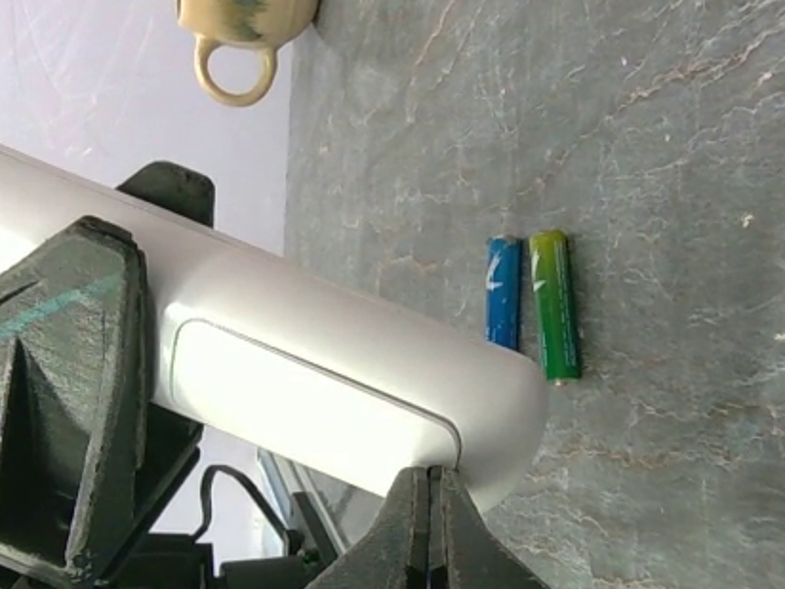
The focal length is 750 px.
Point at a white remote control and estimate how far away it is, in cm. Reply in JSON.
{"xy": [311, 368], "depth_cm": 14.2}
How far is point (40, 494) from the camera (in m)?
0.171
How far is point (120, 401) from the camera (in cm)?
14.8
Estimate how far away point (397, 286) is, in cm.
35.2
